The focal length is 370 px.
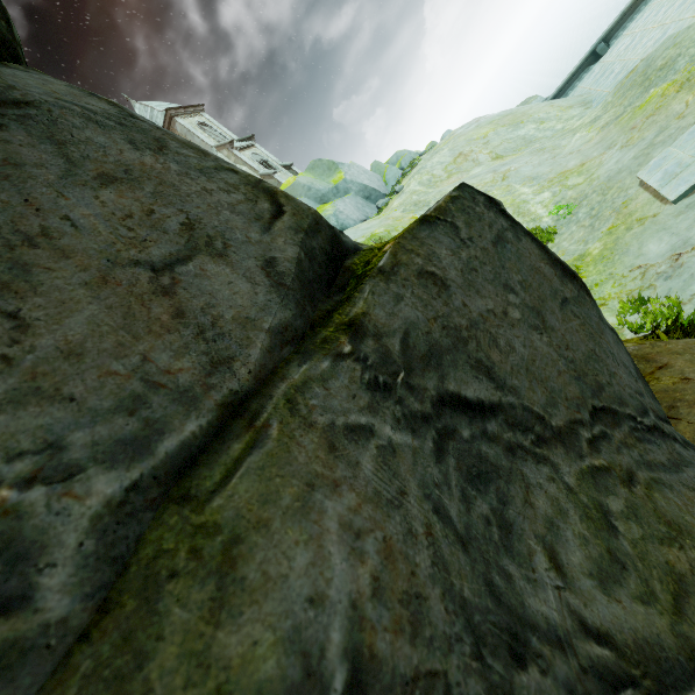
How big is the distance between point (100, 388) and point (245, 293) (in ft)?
1.42

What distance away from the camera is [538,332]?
1630mm

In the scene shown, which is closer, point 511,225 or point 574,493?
point 574,493

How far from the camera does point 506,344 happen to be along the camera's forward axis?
4.89 feet

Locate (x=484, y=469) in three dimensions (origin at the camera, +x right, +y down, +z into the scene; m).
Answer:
(0.42, 0.37, 1.13)

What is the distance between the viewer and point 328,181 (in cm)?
2894

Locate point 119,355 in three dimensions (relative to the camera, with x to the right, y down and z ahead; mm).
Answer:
(-498, 16, 822)

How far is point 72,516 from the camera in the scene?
0.62 metres

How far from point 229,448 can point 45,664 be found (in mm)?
384

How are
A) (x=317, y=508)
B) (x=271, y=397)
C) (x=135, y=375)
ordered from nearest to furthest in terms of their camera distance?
(x=317, y=508) < (x=135, y=375) < (x=271, y=397)

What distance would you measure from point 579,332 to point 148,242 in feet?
6.15

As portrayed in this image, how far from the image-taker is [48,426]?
27.6 inches

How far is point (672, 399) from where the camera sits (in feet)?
8.42

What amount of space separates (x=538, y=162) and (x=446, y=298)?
17328 mm

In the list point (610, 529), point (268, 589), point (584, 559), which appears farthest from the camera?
point (610, 529)

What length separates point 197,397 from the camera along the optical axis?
84 cm

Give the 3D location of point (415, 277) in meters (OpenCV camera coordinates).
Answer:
(0.26, -0.27, 1.44)

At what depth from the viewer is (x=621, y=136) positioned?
11.7m

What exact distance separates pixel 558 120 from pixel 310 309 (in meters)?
24.1

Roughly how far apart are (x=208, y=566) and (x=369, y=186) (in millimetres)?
30456

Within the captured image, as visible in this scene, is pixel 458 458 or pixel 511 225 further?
pixel 511 225

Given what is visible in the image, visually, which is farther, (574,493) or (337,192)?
(337,192)

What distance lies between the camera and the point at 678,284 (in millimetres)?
6339
